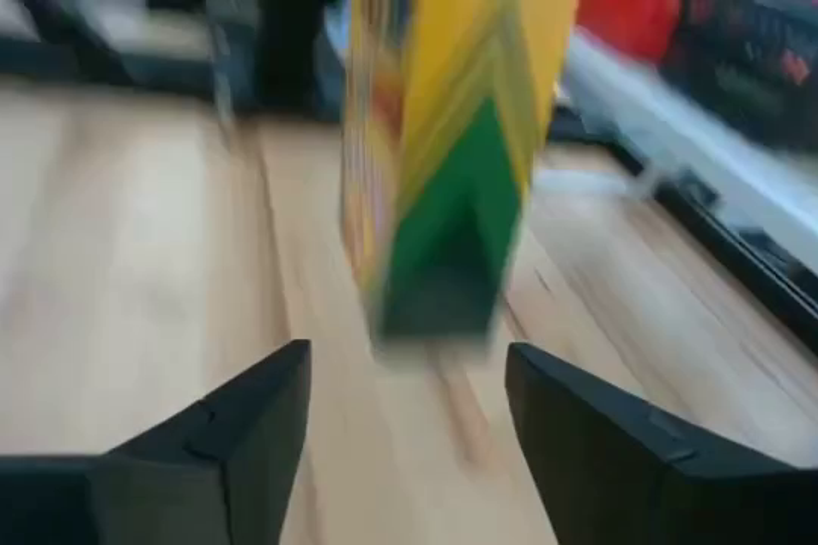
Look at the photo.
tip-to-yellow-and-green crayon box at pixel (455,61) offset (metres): 0.00 to the right / 0.06 up / 0.01 back
